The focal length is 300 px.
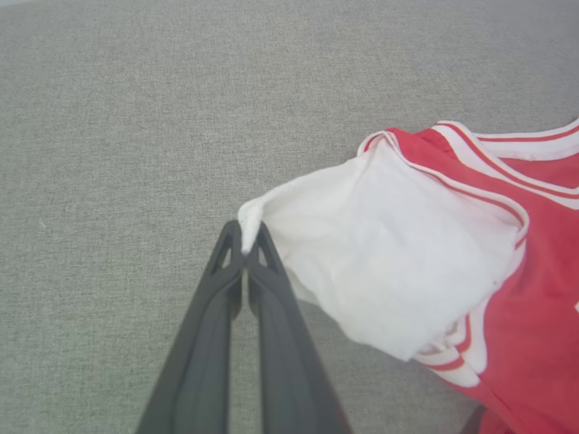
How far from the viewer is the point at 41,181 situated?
0.593 ft

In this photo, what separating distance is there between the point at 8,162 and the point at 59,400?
0.537ft

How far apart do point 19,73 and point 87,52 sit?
0.06 m

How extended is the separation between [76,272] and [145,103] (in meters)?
0.13

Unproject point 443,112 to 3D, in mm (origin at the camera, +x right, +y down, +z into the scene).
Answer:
(118, -81, 236)

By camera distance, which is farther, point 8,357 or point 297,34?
point 297,34

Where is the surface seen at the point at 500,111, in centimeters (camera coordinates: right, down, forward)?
(16.6, -8.4, 24.4)

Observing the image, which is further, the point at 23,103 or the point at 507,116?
the point at 507,116

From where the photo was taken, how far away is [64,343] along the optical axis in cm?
15.1

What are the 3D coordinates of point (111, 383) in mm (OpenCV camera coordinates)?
(-95, 90, 149)

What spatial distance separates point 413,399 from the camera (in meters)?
0.17

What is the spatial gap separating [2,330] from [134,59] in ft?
0.71

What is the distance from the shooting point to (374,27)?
10.73 inches

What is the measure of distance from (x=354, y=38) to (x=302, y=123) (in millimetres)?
113

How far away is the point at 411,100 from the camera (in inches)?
9.35

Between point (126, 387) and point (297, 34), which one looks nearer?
point (126, 387)

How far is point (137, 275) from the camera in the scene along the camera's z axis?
0.548 feet

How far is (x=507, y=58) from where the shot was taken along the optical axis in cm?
27.3

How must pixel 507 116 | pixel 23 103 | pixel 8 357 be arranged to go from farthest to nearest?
pixel 507 116
pixel 23 103
pixel 8 357

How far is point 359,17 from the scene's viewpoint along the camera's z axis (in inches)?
10.96

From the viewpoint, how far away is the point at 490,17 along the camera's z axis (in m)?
0.30

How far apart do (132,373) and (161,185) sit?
0.11 meters

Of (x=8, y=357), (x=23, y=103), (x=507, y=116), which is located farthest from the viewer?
(x=507, y=116)
